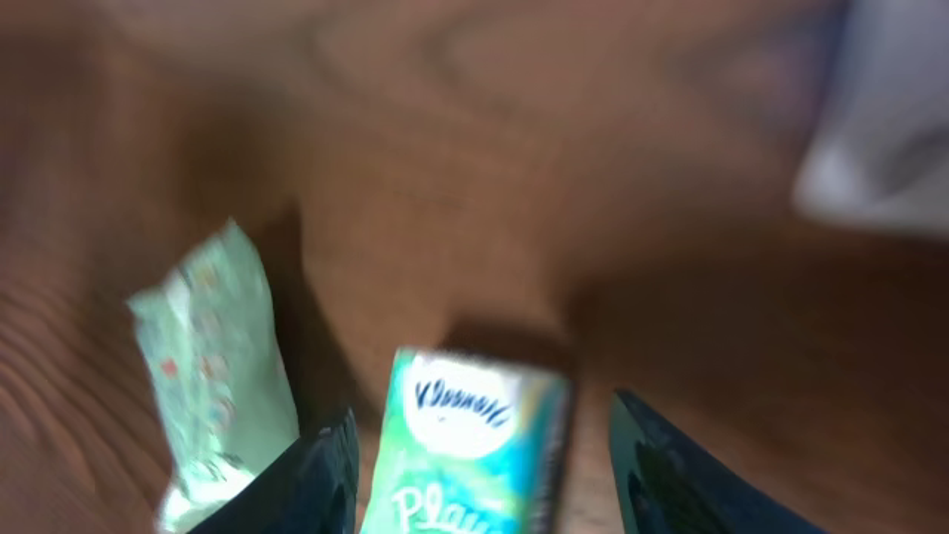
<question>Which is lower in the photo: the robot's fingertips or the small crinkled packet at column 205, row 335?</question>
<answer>the robot's fingertips</answer>
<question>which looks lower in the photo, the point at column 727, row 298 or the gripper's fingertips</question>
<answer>the gripper's fingertips</answer>
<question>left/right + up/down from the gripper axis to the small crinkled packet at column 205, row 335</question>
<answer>left by 98 millimeters, down by 26 millimeters</answer>
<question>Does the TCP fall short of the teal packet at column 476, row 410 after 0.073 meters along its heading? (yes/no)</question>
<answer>no</answer>
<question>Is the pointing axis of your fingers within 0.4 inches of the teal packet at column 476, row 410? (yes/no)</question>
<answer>no</answer>
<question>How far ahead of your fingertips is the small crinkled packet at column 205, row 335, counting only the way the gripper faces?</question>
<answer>77 millimeters</answer>
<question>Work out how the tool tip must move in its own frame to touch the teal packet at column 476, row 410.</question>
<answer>right by 2 millimeters, down by 24 millimeters, forward by 36 millimeters</answer>
